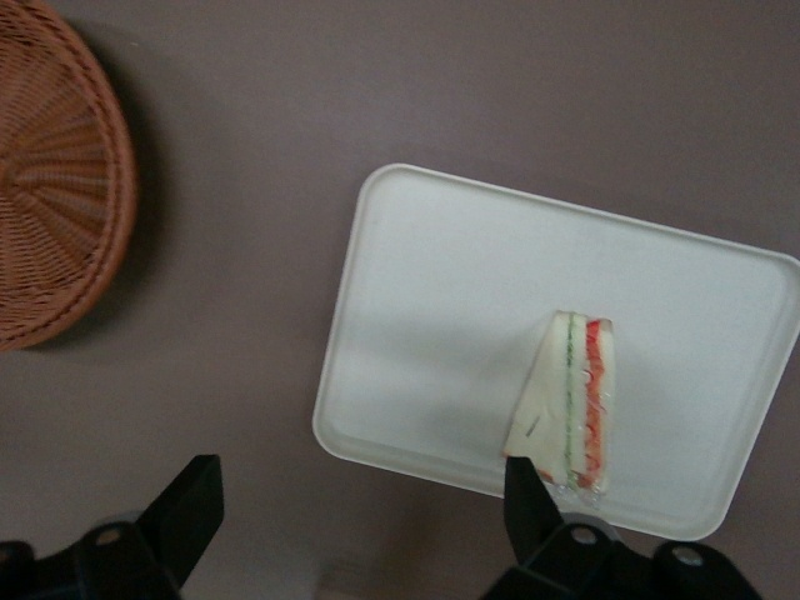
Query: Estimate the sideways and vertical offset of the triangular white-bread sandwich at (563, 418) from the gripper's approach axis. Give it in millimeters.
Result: To line the gripper up with the triangular white-bread sandwich at (563, 418) in its own frame, it should move 153 millimeters to the right and 87 millimeters down.
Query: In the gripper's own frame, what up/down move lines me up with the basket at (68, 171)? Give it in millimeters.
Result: The up/down move of the end effector in its own frame that lines it up with the basket at (68, 171) is 123 millimeters up.
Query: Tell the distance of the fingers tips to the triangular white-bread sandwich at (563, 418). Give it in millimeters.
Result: About 304 millimeters from the triangular white-bread sandwich at (563, 418).
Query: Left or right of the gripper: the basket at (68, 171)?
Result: Hmm, left.
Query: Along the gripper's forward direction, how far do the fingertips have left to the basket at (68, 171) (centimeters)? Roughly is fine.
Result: 27 centimeters ahead.
